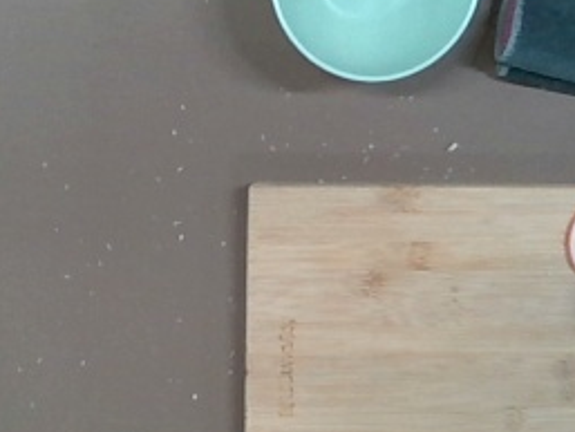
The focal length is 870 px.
Prompt: What's the depth to the point at (25,408) (inches)? A rough figure will do. Leave out the unit.
Response: 23

Prompt: For the log: distance between the point at (25,408) and the point at (164,126) (inches)? A rough figure will do. Leave out the unit.
Response: 8

Prompt: depth of the point at (468,135)
Measure in inches. A rough figure will do. Leave out the unit.
Response: 22

Prompt: Estimate the distance between the camera and the point at (517,200). Measure in inches. A rough figure will do. Leave out the unit.
Response: 22

Prompt: Compute the depth of the point at (495,10) in camera coordinates. Measure in inches. A rough figure will do. Leave out the unit.
Response: 22

Prompt: Say the depth of the point at (14,370). Measure in inches. A rough figure will do. Leave out the unit.
Response: 22

Prompt: Tell me how far into the scene the point at (164,126) sits, measured from the camera. Measure in inches. A rough figure will do. Leave out the unit.
Response: 22

Prompt: Distance of the point at (104,41) from the lens (inches)? A rough figure will do. Leave out the unit.
Response: 21

